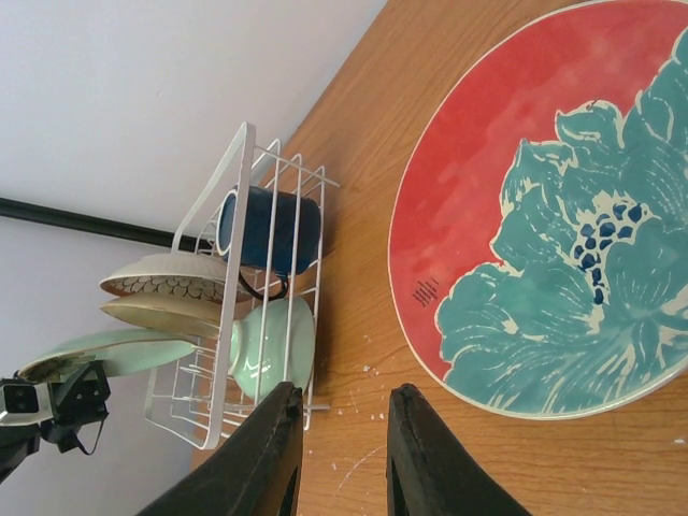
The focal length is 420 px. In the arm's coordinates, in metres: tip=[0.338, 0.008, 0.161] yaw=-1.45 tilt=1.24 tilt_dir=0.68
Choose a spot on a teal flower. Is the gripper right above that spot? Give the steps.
Teal flower: at (570, 328)
Spot straight below the gripper: (674, 421)
Error right in the image: about -0.025 m
Error up in the image: about 0.042 m
Image right, in the arm's axes = (cos(yaw), sin(yaw)) = (cos(-1.45), sin(-1.45)) = (0.121, -0.993)
Image up, in the arm's axes = (-sin(yaw), cos(yaw)) = (0.993, 0.121)
Move = error right * image right + error up * image up = -0.025 * (0.121, -0.993) + 0.042 * (0.993, 0.121) = (0.039, 0.030) m
New position = tip + move = (0.338, 0.008) + (0.039, 0.030) = (0.377, 0.038) m
Length of the move = sqrt(0.039^2 + 0.030^2) = 0.049 m
Lined up (within 0.02 m)? 0.049 >= 0.02, so no
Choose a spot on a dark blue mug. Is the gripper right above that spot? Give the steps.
Dark blue mug: at (256, 228)
Spot straight below the gripper: (674, 421)
Error right in the image: about -0.264 m
Error up in the image: about 0.188 m
Image right, in the arm's axes = (cos(yaw), sin(yaw)) = (cos(-1.45), sin(-1.45)) = (0.121, -0.993)
Image up, in the arm's axes = (-sin(yaw), cos(yaw)) = (0.993, 0.121)
Move = error right * image right + error up * image up = -0.264 * (0.121, -0.993) + 0.188 * (0.993, 0.121) = (0.155, 0.285) m
New position = tip + move = (0.338, 0.008) + (0.155, 0.285) = (0.493, 0.293) m
Length of the move = sqrt(0.155^2 + 0.285^2) = 0.324 m
Lined up (within 0.02 m)? 0.324 >= 0.02, so no
